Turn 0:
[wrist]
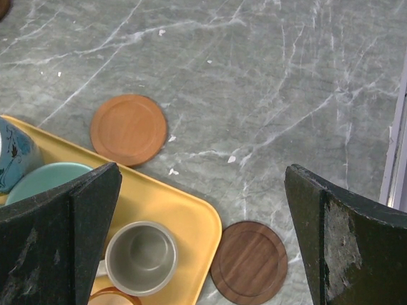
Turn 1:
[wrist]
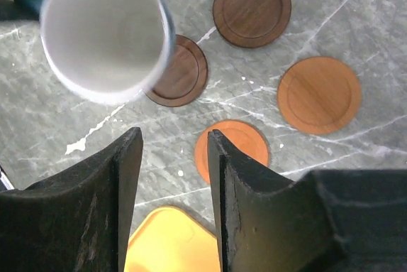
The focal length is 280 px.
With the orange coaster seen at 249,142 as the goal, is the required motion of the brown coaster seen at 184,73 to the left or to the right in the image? Right.
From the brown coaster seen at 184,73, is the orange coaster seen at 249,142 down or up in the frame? Down.
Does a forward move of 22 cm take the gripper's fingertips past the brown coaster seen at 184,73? Yep.
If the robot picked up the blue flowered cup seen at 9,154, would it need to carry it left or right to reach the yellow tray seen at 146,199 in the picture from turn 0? Right.
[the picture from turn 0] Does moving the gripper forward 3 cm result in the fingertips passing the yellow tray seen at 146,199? Nope.
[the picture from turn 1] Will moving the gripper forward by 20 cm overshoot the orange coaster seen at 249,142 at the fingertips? Yep.
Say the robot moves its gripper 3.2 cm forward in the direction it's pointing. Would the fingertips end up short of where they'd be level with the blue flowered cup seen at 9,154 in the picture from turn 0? Yep.
